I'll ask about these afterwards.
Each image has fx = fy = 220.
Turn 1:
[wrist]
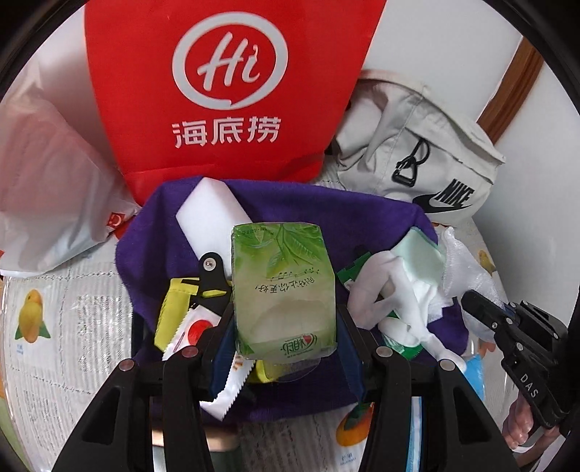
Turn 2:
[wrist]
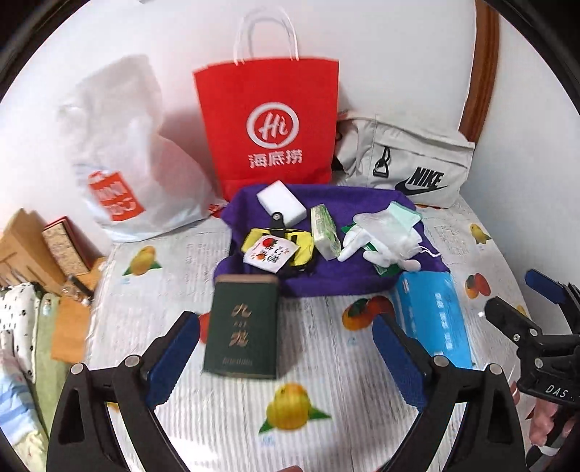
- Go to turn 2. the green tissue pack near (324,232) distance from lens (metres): 0.31
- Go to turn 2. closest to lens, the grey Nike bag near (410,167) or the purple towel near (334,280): purple towel
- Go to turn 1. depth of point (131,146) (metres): 0.15
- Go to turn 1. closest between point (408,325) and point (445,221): point (408,325)
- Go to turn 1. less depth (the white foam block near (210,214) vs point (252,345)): point (252,345)
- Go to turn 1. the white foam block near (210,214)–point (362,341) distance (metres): 0.14
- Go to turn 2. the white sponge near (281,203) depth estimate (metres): 0.37
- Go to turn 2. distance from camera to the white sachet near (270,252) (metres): 0.32
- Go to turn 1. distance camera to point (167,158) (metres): 0.18
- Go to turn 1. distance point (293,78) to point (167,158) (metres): 0.13
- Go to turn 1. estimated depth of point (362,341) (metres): 0.08
